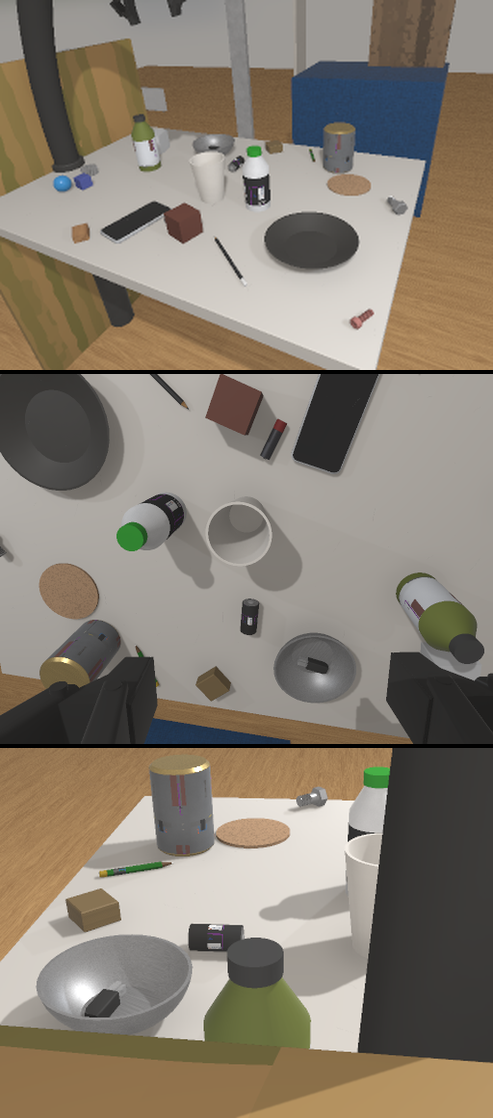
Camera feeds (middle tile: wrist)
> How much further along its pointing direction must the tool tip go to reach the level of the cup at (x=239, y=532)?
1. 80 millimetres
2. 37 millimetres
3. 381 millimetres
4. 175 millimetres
3.
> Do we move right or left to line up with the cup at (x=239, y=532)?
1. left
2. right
1.
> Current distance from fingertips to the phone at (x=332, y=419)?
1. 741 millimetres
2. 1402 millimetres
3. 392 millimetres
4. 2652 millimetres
3.
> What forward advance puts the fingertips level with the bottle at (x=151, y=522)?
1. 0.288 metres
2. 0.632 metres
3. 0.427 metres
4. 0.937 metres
1.
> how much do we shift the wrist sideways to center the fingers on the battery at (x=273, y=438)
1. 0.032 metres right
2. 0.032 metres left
1.
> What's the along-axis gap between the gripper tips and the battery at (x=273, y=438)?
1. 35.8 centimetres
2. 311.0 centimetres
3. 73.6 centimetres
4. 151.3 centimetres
1.
